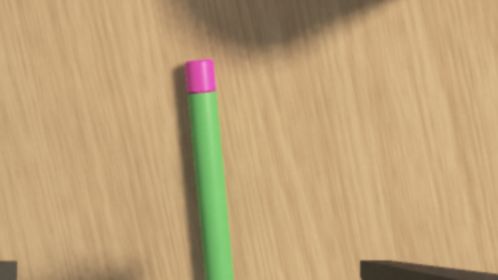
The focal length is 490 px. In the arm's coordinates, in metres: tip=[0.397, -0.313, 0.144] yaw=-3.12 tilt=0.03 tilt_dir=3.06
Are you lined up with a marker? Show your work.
Marker: pixel (211, 191)
Going straight down, the gripper lands at: (182, 180)
Offset right in the image ≈ 0.012 m
Offset up in the image ≈ -0.002 m
Image right, in the arm's axes = (cos(yaw), sin(yaw)) = (cos(-3.12), sin(-3.12)) = (-1.000, -0.022)
Image up, in the arm's axes = (-sin(yaw), cos(yaw)) = (0.022, -1.000)
Move = offset right * image right + offset up * image up = 0.012 * (-1.000, -0.022) + (-0.002) * (0.022, -1.000) = (-0.012, 0.002) m
Target = tip + move = (0.397, -0.313) + (-0.012, 0.002) = (0.385, -0.311) m
Distance to move = sqrt((-0.012)^2 + 0.002^2) = 0.012 m
Lined up (within 0.02 m)? 0.012 < 0.02, so yes
